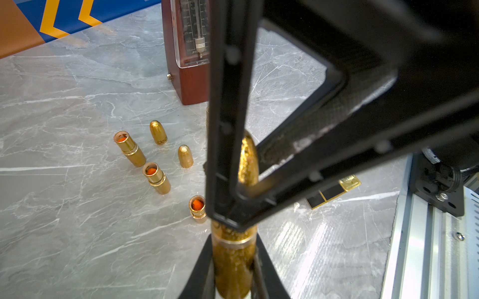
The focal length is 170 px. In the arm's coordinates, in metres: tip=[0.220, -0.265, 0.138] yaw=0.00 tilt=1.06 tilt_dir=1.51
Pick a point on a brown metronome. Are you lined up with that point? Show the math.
Brown metronome: at (185, 14)
Spot straight below the gripper: (234, 241)
Offset right in the picture ≈ -0.067 m
Offset up in the picture ≈ 0.254 m
Picture right, in the arm's axes = (cos(yaw), sin(yaw)) = (cos(0.00), sin(0.00)) = (1.000, 0.000)
Picture up, in the arm's axes = (-sin(yaw), cos(yaw)) = (0.000, 1.000)
Move = offset right · picture right + offset up · picture up = -0.067 · (1.000, 0.000) + 0.254 · (0.000, 1.000) = (-0.067, 0.254) m
Target = tip + move = (0.220, -0.265) + (-0.067, 0.254) = (0.153, -0.011) m
Distance to move = √((-0.067)² + 0.254²) = 0.263 m
Lined up (within 0.02 m)? 0.263 ≥ 0.02, so no
